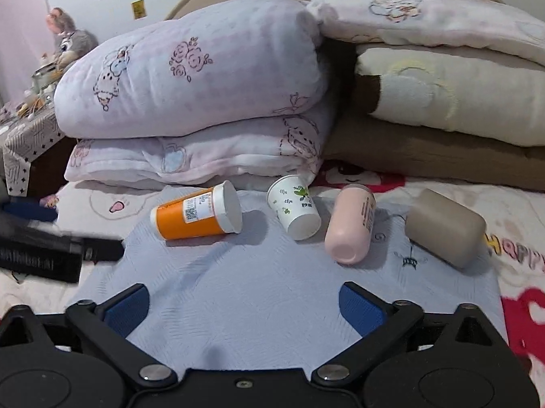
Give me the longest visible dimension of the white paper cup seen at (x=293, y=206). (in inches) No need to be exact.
4 inches.
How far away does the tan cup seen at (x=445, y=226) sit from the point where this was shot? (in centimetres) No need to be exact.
31 centimetres.
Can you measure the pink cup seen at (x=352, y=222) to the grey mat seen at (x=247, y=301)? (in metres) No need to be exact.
0.17 metres.
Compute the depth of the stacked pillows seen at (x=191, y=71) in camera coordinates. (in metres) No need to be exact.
0.44 metres.
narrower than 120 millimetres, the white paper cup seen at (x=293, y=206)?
Yep.
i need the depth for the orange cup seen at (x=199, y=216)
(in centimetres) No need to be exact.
44 centimetres.
